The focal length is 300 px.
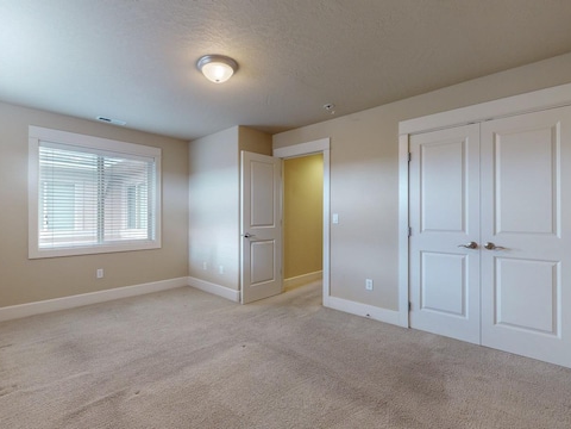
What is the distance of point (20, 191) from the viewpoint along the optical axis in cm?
316

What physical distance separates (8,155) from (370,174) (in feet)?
13.7

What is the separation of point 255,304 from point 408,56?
126 inches

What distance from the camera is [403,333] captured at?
10.6 ft

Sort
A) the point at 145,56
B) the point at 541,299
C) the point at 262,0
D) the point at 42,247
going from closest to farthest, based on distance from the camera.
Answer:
the point at 262,0 → the point at 145,56 → the point at 541,299 → the point at 42,247

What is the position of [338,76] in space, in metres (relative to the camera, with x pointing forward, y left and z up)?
(2.81, -0.45, 1.25)

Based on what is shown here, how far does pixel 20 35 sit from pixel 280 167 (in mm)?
3260

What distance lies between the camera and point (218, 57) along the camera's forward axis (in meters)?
2.35

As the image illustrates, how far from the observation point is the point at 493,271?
2.94 meters

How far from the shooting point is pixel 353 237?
381cm

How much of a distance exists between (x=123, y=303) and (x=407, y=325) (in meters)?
3.48

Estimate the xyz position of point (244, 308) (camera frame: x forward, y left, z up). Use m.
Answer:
(3.84, 0.56, -1.21)

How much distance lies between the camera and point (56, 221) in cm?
349

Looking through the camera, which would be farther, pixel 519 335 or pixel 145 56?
pixel 519 335

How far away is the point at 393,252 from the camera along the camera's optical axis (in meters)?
3.51

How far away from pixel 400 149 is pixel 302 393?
8.49ft

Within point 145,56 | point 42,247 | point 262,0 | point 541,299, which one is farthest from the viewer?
point 42,247

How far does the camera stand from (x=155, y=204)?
451 cm

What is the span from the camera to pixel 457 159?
123 inches

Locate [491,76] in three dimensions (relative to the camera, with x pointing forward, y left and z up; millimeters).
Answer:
(2933, -1807, 1227)

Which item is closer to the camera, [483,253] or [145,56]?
[145,56]

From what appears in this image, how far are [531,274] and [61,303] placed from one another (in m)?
4.93
